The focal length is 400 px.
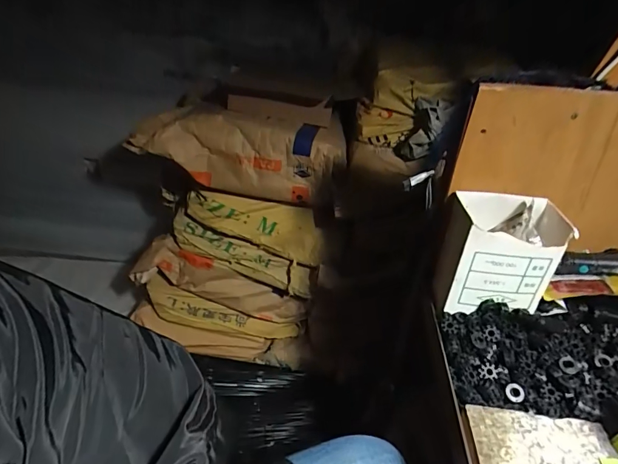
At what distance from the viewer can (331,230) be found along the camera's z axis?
3.564 ft

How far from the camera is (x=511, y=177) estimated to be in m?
0.507

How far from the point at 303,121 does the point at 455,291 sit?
66.9 centimetres

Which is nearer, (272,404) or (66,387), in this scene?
(66,387)

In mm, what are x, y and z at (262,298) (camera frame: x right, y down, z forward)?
(-149, 214, 1275)

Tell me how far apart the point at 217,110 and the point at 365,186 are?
446mm

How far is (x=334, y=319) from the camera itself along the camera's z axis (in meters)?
1.189

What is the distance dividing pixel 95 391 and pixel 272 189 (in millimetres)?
830

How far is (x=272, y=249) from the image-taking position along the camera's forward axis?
112.5cm

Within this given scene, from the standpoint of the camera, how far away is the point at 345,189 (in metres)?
0.992

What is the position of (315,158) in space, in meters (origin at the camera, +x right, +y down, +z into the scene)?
(0.015, -0.175, 0.943)

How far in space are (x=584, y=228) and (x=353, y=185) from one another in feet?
1.743

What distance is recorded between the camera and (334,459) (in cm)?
43.8

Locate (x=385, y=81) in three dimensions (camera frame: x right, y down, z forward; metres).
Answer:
(0.188, -0.369, 0.969)

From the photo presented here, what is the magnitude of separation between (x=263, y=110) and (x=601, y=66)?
0.730 meters

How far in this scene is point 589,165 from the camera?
0.489 m

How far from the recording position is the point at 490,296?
19.90 inches

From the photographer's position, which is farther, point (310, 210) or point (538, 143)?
point (310, 210)

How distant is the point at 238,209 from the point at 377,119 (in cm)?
44.0

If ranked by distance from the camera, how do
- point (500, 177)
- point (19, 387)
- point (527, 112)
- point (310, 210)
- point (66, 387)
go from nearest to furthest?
point (19, 387), point (66, 387), point (527, 112), point (500, 177), point (310, 210)

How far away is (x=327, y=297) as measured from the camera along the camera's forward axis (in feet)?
3.753

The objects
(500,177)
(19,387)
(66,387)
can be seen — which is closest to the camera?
(19,387)

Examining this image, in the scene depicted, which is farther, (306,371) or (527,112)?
(306,371)
